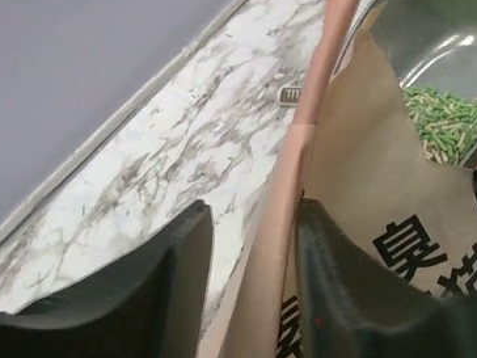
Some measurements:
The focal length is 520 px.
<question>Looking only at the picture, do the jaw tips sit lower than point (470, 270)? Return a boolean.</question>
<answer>False</answer>
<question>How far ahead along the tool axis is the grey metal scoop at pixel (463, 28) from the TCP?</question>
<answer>Approx. 0.110 meters</answer>
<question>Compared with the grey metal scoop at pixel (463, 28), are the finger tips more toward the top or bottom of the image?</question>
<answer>Bottom</answer>
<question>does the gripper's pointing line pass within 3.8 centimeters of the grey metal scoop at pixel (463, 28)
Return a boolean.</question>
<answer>False</answer>
